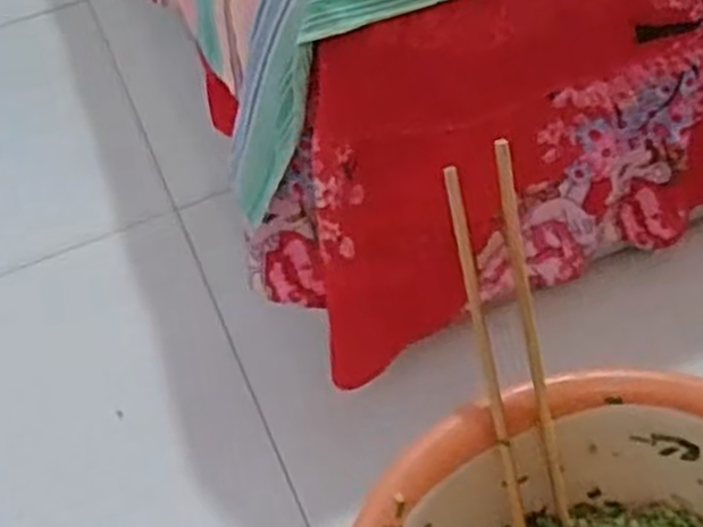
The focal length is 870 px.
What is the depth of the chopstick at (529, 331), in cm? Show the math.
Opposite edges: (500, 140), (562, 524)
Real size ≈ 20.0 cm
Size in the image = sqrt((562 - 500)^2 + (524 - 140)^2) = 389 px
Distance = focal length * real size / size in the image = 870 * 20.0 / 389 = 44.7 cm
